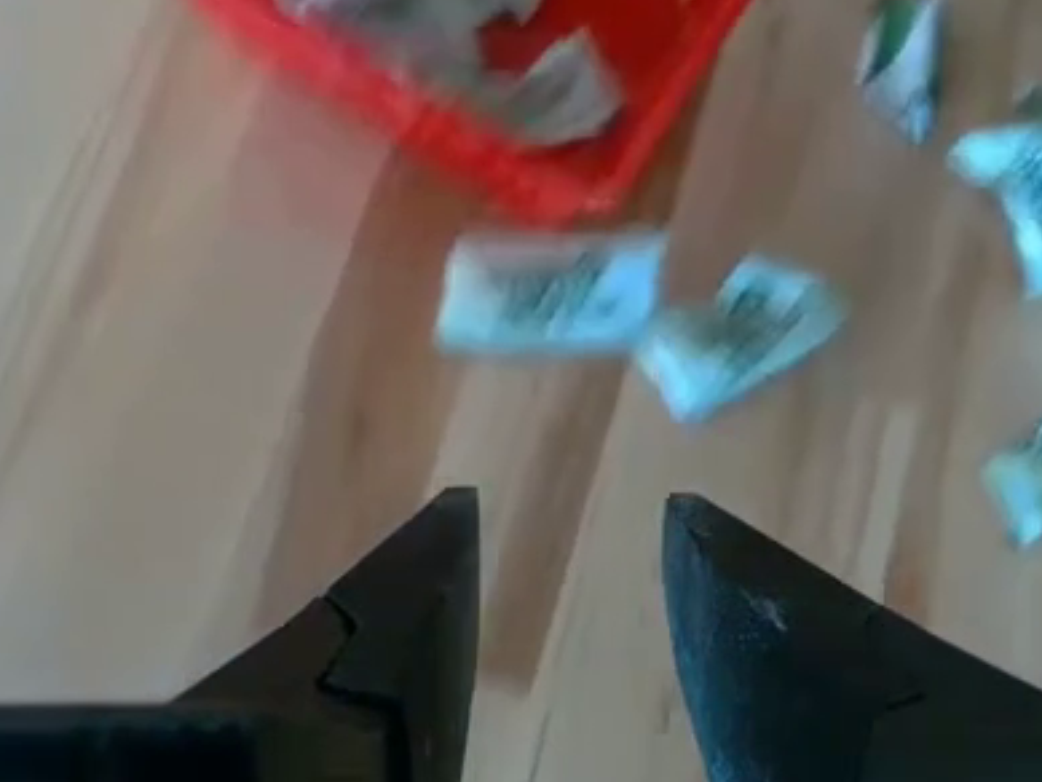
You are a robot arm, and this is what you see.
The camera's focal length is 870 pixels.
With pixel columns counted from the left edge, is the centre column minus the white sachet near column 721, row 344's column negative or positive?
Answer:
Negative.
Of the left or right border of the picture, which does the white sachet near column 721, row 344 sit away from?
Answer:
Left.
